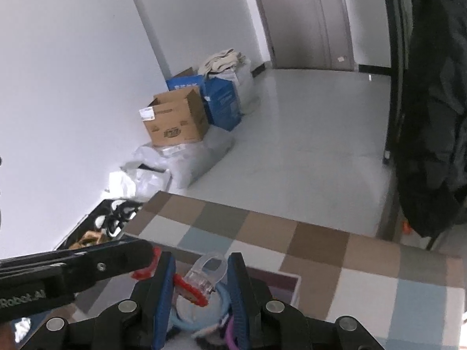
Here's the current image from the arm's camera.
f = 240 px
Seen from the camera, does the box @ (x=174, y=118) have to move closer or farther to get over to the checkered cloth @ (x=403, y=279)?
Closer
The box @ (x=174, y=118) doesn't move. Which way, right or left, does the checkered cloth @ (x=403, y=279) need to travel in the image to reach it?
Left
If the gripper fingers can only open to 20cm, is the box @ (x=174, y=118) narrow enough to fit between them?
No
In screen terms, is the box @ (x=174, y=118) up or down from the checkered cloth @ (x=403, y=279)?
Up
